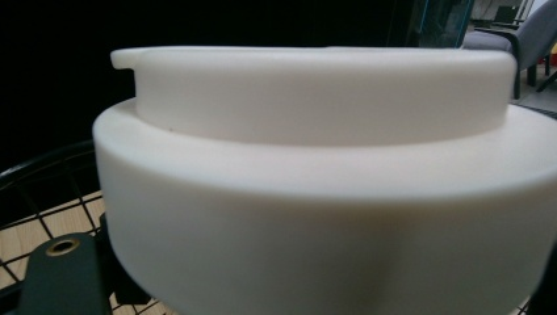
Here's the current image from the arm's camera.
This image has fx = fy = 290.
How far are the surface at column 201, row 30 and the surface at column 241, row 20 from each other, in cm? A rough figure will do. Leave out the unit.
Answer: 17
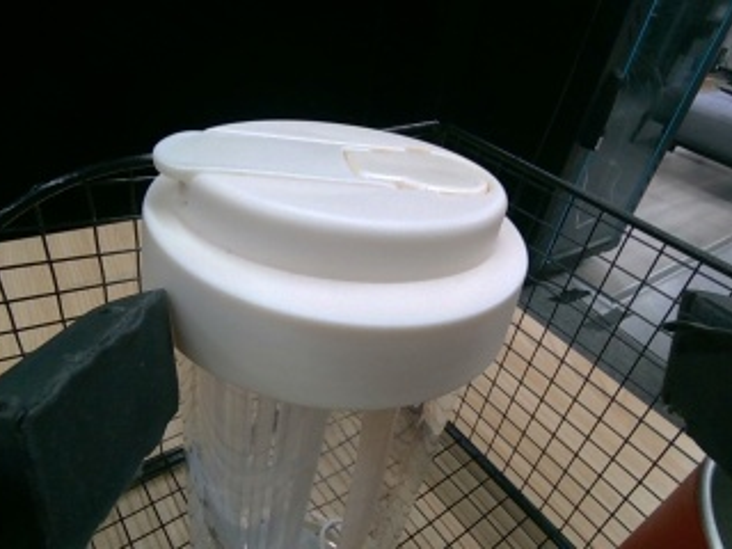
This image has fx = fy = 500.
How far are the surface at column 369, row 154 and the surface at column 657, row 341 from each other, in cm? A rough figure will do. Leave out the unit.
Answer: 164
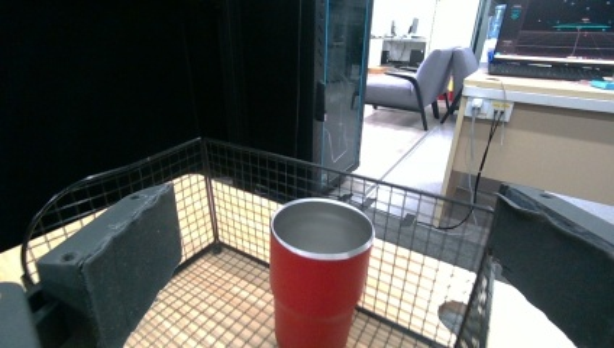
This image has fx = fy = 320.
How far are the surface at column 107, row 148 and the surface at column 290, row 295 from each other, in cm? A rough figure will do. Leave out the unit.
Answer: 114
